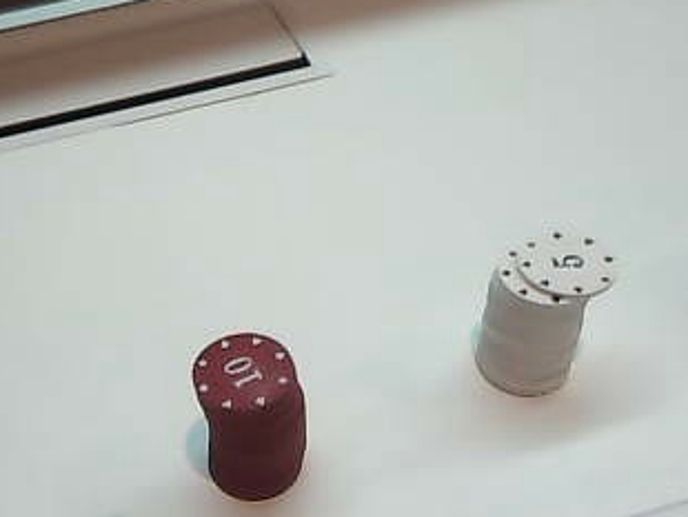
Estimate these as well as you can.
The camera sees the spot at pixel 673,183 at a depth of 54 cm.
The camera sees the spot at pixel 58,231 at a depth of 53 cm.
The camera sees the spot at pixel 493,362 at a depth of 44 cm.
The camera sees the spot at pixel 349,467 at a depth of 41 cm.
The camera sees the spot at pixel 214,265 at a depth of 50 cm.
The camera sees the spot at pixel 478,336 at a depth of 46 cm.
